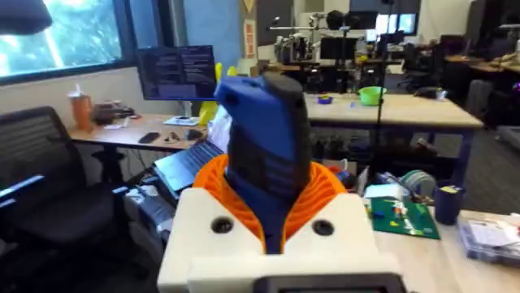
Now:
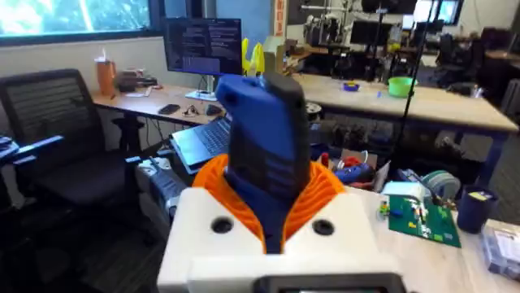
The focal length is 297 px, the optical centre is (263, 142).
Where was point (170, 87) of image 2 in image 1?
[147, 116]
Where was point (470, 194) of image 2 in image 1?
[442, 189]
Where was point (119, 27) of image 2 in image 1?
[90, 61]
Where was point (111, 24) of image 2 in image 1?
[82, 59]
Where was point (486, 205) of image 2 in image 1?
[456, 197]
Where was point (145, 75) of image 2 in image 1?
[121, 106]
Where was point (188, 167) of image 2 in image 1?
[174, 192]
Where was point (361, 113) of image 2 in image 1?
[338, 124]
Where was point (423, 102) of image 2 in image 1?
[394, 108]
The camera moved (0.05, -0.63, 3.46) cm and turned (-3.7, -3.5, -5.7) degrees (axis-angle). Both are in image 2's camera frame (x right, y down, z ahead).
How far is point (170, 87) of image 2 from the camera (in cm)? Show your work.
Match in image 1: (147, 116)
Lens distortion: small
Corrected for the turn = (147, 116) rotated by (3.7, 3.5, 5.7) degrees = (171, 87)
Disparity in x = 171 - 170 = 1 px, too small to triangulate
Depth by eye ~ 226.6 cm
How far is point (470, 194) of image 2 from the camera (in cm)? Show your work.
Match in image 1: (442, 189)
Lens distortion: small
Corrected for the turn = (442, 189) rotated by (3.7, 3.5, 5.7) degrees = (461, 190)
Disparity in x = 461 - 470 = -9 px, too small to triangulate
Depth by eye ~ 72.8 cm
